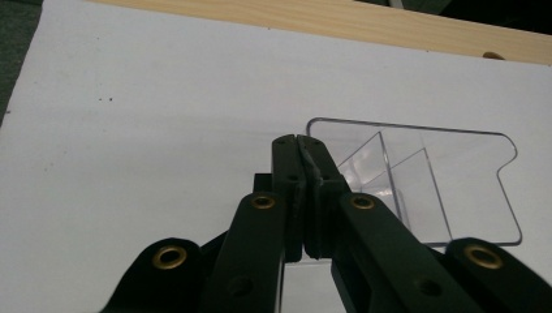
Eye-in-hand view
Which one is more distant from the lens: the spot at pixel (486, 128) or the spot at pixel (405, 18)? the spot at pixel (405, 18)
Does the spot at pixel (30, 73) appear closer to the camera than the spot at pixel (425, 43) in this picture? Yep
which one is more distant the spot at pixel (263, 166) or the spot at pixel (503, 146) The spot at pixel (503, 146).
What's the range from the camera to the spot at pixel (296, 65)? Estimated at 11.2 inches.
